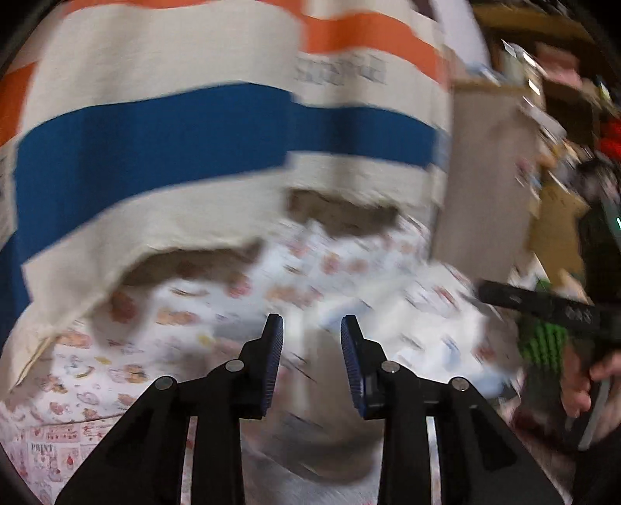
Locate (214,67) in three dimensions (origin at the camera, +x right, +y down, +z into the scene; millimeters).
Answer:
(-61, -123, 107)

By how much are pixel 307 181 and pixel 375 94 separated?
0.463 ft

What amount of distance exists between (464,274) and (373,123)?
0.377m

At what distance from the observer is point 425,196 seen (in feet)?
1.043

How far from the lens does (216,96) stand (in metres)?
0.117

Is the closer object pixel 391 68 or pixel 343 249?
pixel 391 68

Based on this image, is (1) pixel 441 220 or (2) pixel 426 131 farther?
(1) pixel 441 220

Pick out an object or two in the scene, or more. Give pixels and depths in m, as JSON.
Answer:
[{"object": "striped cloth", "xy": [155, 128], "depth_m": 0.107}]

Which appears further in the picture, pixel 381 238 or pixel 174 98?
pixel 381 238

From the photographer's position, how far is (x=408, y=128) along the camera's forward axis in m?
0.242

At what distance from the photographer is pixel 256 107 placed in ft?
0.443

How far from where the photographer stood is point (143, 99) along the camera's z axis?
9.4 centimetres

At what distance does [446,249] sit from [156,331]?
0.533 meters

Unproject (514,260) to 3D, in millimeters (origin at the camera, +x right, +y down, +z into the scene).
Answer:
(393, 1, 331)

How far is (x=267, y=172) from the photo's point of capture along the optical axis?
0.525 feet

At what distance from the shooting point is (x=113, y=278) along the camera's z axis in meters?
0.108

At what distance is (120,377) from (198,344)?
0.379ft

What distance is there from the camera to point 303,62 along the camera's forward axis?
221 millimetres
